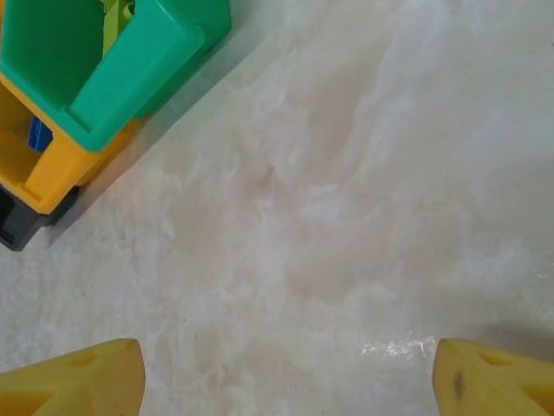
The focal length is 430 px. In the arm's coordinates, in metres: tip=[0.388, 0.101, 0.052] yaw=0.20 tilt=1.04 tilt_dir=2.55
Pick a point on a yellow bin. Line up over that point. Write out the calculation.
Yellow bin: at (40, 178)
Where the gripper would land: (400, 345)
Gap right in the image ≈ -0.263 m
Gap up in the image ≈ 0.095 m
Image right, in the arm's axes = (cos(yaw), sin(yaw)) = (cos(0.20), sin(0.20)) = (0.980, 0.199)
Image up, in the arm's axes = (-sin(yaw), cos(yaw)) = (-0.199, 0.980)
Move = gap right × image right + gap up × image up = -0.263 × (0.980, 0.199) + 0.095 × (-0.199, 0.980) = (-0.277, 0.041) m
Goal = tip + move = (0.388, 0.101) + (-0.277, 0.041) = (0.111, 0.142) m
Distance to move = √((-0.277)² + 0.041²) = 0.280 m
Lined up to begin with (within 0.02 m)? 0.280 ≥ 0.02, so no
